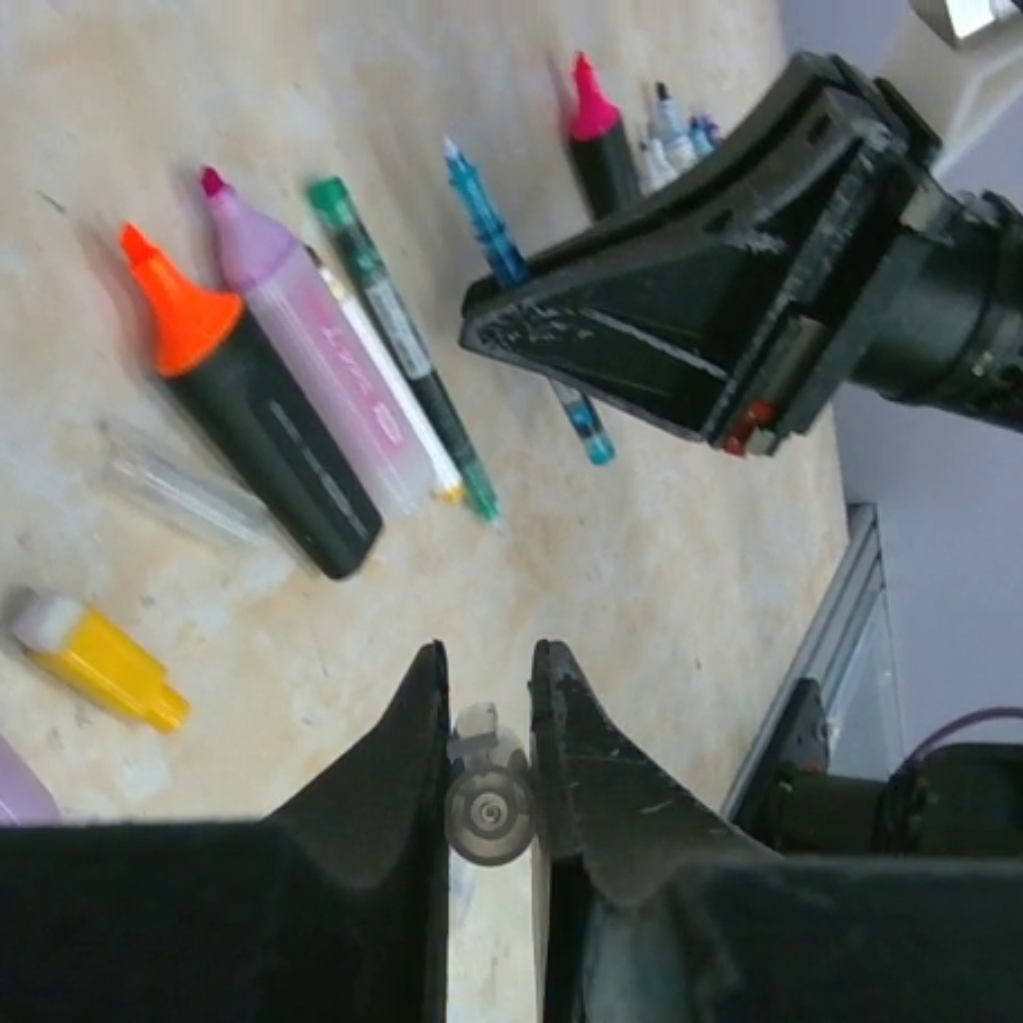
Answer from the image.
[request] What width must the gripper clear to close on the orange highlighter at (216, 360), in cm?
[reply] Approx. 2.4 cm.
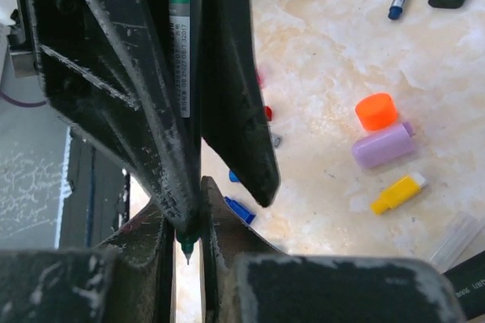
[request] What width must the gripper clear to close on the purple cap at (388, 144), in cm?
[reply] Approx. 2.2 cm.
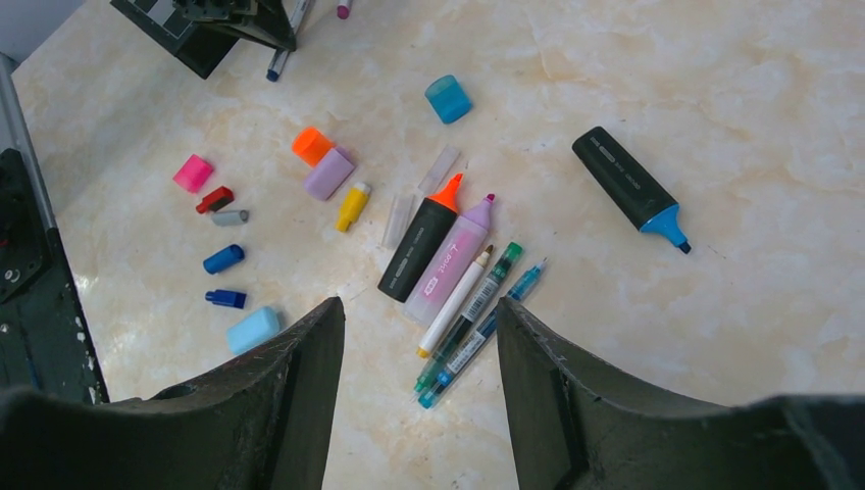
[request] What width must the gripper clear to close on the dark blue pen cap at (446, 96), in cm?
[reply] Approx. 2.5 cm.
